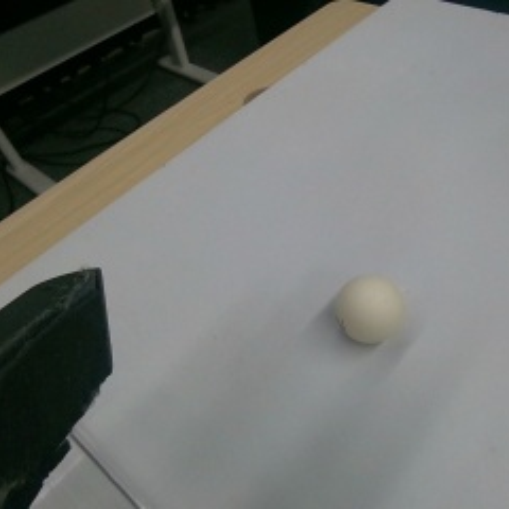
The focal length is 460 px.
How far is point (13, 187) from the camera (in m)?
1.506
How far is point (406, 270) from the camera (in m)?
0.316
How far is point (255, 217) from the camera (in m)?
0.364
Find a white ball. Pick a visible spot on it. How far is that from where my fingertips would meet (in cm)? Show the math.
Where the fingertips would meet: pixel (332, 285), depth ≈ 11.4 cm
White ball: pixel (370, 304), depth ≈ 25.9 cm
Ahead = object depth - fingertip depth = 25.9 - 11.4 = 14.5 cm
Right of the fingertips ≈ 3.4 cm
Down from the fingertips ≈ 2.0 cm
Total distance = √(ahead² + right² + down²) = √(14.5² + 3.4² + 2.0²) = 15.0 cm
